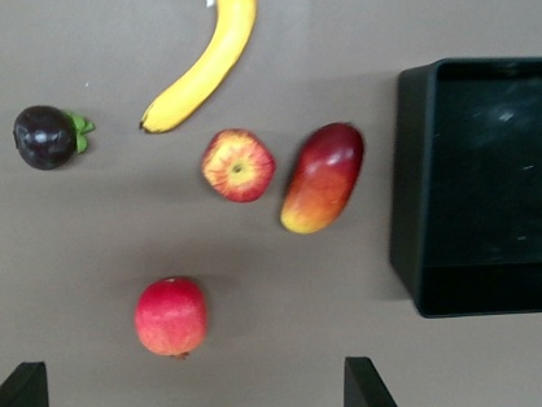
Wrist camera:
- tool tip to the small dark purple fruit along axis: 31.3 cm
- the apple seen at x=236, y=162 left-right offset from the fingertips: Right: 1.5 cm
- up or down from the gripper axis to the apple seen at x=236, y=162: Up
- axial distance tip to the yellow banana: 32.9 cm
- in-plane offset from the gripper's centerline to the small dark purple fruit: Left: 16.0 cm and up: 7.7 cm
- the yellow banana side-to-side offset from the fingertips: Left: 3.7 cm
